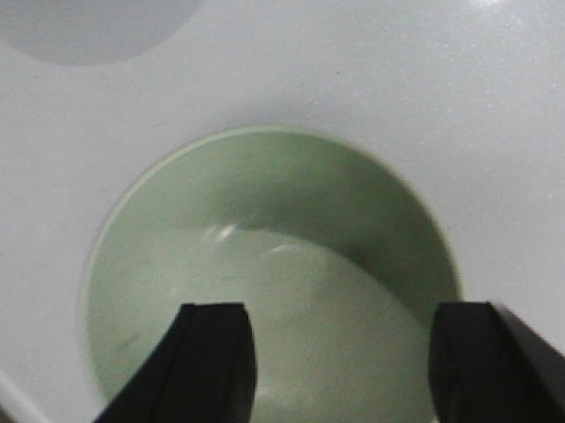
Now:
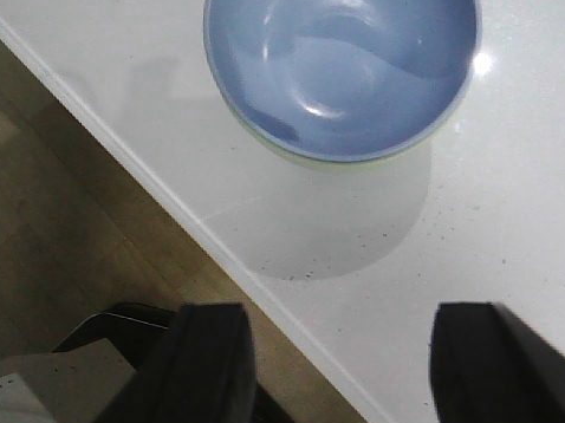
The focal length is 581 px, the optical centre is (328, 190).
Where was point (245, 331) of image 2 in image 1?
on the gripper
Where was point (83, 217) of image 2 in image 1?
hidden
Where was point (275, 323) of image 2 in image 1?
out of view
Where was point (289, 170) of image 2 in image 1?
hidden
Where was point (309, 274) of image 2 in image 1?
out of view
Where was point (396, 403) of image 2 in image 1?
out of view
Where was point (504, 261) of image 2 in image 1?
out of view
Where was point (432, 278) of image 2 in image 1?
out of view
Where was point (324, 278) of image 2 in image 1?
out of view
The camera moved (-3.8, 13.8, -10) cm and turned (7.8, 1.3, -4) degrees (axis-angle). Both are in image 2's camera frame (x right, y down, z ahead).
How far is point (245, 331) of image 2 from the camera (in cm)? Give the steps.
Match in image 1: it moves with the camera, so can't triangulate
Depth ≈ 10.7 cm
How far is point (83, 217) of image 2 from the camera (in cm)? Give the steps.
Match in image 1: hidden, so can't triangulate
Depth ≈ 126.4 cm
